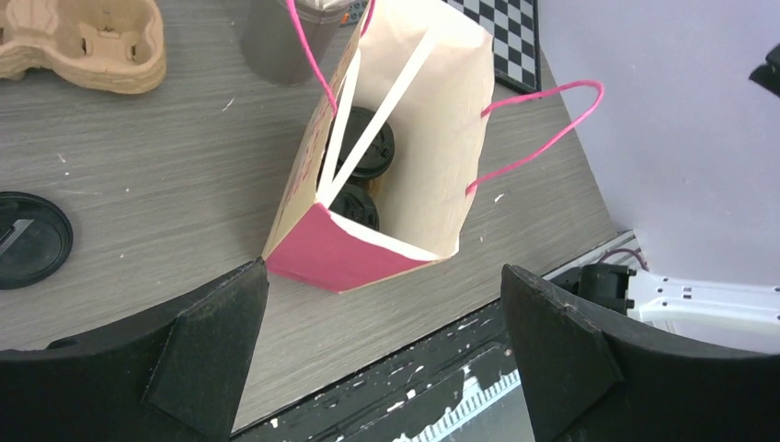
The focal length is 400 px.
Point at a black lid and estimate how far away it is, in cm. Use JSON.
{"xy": [36, 230], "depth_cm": 38.4}
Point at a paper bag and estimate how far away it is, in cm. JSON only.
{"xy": [413, 74], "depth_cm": 35.8}
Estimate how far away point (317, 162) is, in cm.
26.1
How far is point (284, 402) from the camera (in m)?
0.46
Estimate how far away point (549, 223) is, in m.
0.73
